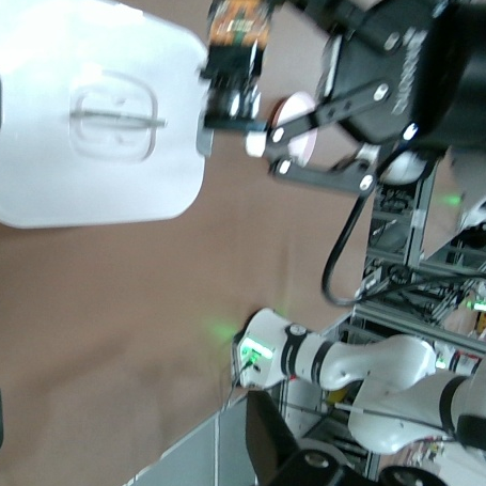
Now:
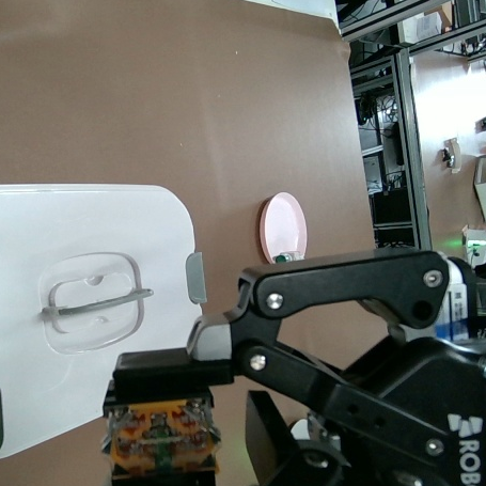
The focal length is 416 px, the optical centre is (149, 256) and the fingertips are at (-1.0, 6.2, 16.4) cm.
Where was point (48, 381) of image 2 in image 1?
[64, 175]
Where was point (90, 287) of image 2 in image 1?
[112, 105]
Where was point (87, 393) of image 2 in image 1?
[92, 199]
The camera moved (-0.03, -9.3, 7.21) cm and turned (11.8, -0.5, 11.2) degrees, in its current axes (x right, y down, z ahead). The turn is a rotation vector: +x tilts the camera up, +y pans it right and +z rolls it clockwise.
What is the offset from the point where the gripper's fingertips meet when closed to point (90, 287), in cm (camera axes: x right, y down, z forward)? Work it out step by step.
In image 1: (112, 105)
Lens distortion: small
Without the rotation = (112, 105) rotated by (-11.8, 0.5, -11.2) degrees = (98, 205)
Shift in y = 205 - 287 = -82 px
Pixels from centre = 205 - 256 = -51 px
Depth = (focal length × move down - pixels from centre × move ahead) / shift = (416 × (-9.3) - (-51) × 7.21) / (-82) = (-3868.8 - (-367.71)) / (-82) = -3501.09 / (-82) = 42.7 cm
Right of the camera = (x - centre x) × depth / focal length = (90 - 149) × 42.7 / 416 = -6.1 cm
Down from the camera = (y - centre y) × depth / focal length = (287 - 256) × 42.7 / 416 = 3.2 cm
From the fingertips = (right, down, depth) - fingertips = (-6.1, 3.2, 42.7) - (-1.0, 6.2, 16.4) = (-5.1, -3.0, 26.3) cm
Between the fingers? no
